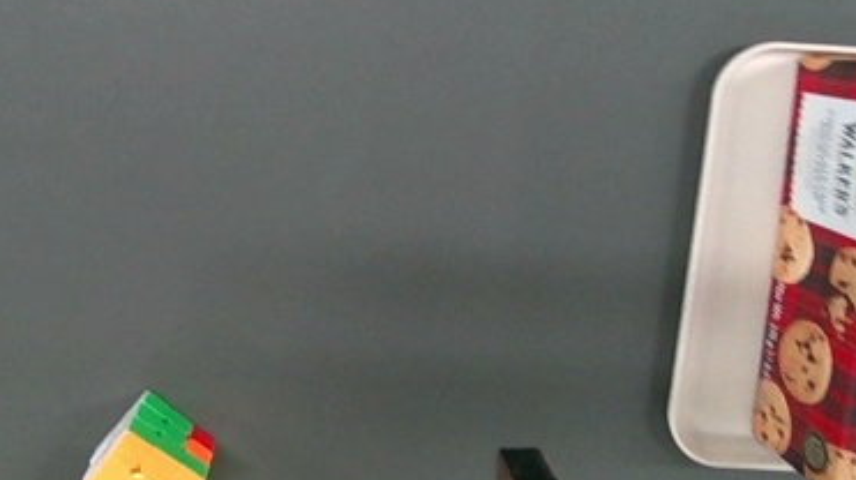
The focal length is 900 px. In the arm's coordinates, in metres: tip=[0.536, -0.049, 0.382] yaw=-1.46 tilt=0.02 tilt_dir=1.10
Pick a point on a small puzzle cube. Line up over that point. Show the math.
Small puzzle cube: at (146, 469)
Spot straight below the gripper: (282, 156)
Gap right in the image ≈ -0.078 m
Gap up in the image ≈ -0.171 m
Image right, in the arm's axes = (cos(yaw), sin(yaw)) = (cos(-1.46), sin(-1.46)) = (0.111, -0.994)
Image up, in the arm's axes = (-sin(yaw), cos(yaw)) = (0.994, 0.111)
Move = gap right × image right + gap up × image up = -0.078 × (0.111, -0.994) + (-0.171) × (0.994, 0.111) = (-0.179, 0.059) m
Target = tip + move = (0.536, -0.049) + (-0.179, 0.059) = (0.357, 0.010) m
Distance to move = √((-0.179)² + 0.059²) = 0.188 m
Lined up before moving (within 0.02 m)? 0.188 ≥ 0.02, so no
